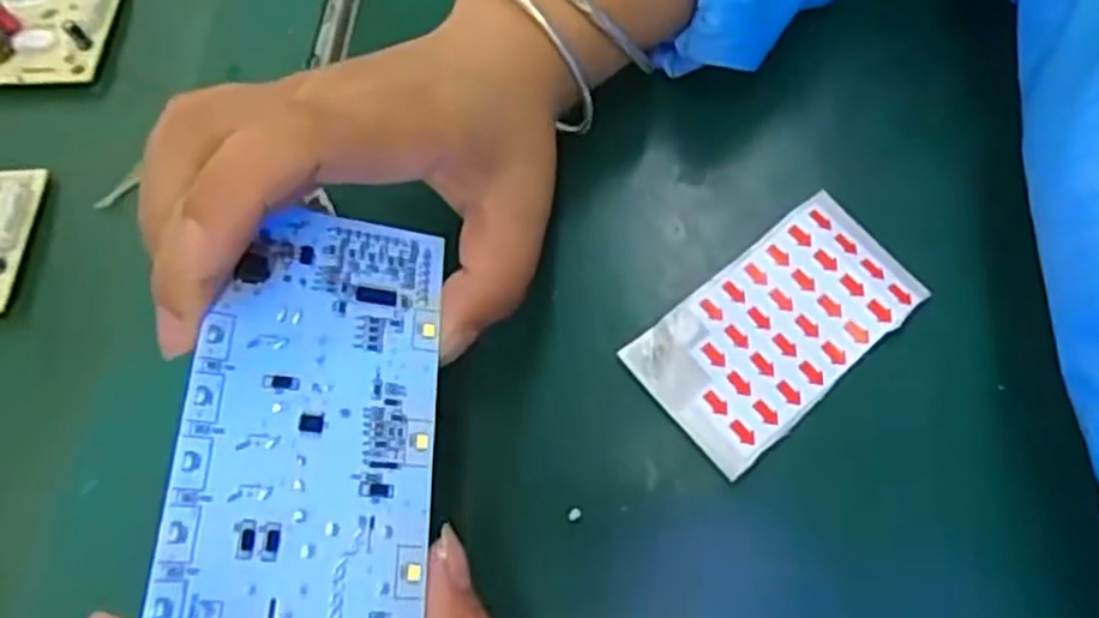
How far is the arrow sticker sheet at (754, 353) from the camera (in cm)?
27.2
